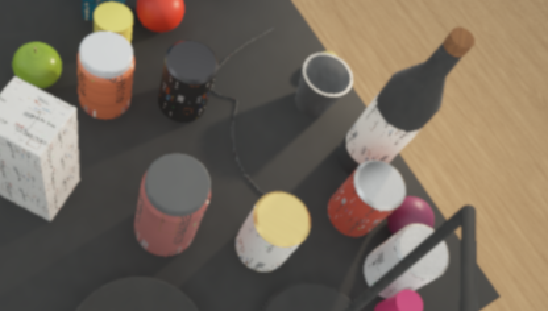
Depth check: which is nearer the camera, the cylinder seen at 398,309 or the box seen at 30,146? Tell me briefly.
Pretty sure it's the box.

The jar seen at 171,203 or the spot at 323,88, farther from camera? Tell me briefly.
That would be the spot at 323,88.

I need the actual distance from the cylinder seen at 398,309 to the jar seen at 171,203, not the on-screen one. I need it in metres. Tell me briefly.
I'd say 0.327 metres.

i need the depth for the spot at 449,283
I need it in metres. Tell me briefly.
About 0.875 metres from the camera.

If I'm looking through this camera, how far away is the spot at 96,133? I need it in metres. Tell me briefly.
Depth: 0.832 metres.

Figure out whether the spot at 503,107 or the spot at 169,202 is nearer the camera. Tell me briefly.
It looks like the spot at 169,202 is nearer.

